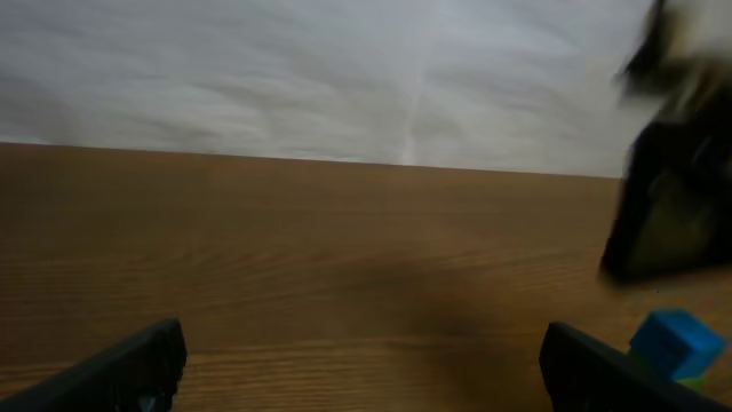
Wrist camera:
<question>Compute the lateral displacement of the blue cube from the center of the fingertips.
A: 6.9 in left
B: 6.9 in right</question>
<answer>B</answer>
<question>What forward advance puts the fingertips level with the blue cube?
A: 3.7 in
B: 5.6 in</question>
<answer>A</answer>
